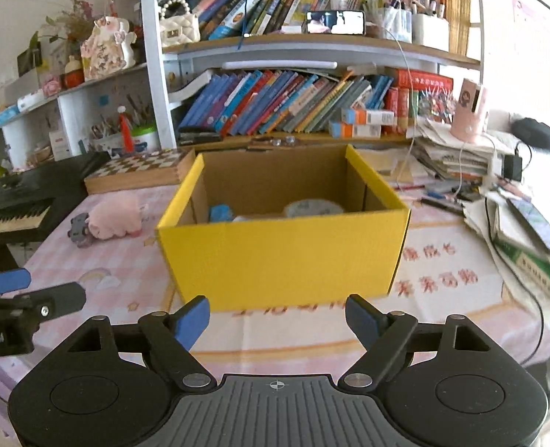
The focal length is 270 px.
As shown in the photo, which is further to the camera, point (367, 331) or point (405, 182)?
point (405, 182)

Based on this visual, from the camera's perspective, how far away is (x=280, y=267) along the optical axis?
0.861ft

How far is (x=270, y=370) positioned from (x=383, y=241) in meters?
0.165

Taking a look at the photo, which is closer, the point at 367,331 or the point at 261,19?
the point at 367,331

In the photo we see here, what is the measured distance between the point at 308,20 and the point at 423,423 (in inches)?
31.18

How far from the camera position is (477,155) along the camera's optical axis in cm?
52.3

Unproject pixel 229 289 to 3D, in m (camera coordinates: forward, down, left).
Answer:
(0.277, 0.067, 0.047)

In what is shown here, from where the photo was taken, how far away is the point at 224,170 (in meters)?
0.424

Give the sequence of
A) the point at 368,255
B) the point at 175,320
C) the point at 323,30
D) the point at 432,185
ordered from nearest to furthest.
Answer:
the point at 175,320, the point at 368,255, the point at 432,185, the point at 323,30

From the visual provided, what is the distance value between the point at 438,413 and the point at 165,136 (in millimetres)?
786

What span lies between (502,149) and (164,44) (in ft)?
2.948

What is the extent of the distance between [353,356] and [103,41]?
34.39 inches

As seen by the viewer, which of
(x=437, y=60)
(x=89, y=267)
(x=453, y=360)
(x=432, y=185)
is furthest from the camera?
(x=437, y=60)

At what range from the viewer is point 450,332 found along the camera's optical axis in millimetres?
69

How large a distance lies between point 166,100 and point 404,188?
0.625 m

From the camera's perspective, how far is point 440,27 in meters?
0.506

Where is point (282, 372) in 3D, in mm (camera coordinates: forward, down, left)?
(233, 140, -6)

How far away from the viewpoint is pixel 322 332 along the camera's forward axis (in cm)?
26.8

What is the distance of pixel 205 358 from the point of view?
0.808ft

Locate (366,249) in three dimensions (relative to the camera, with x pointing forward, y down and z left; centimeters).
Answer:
(25.7, 2.5, -8.9)

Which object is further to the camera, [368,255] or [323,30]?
[323,30]

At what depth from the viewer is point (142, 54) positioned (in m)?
0.610

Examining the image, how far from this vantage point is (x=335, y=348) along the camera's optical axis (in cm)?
25.0
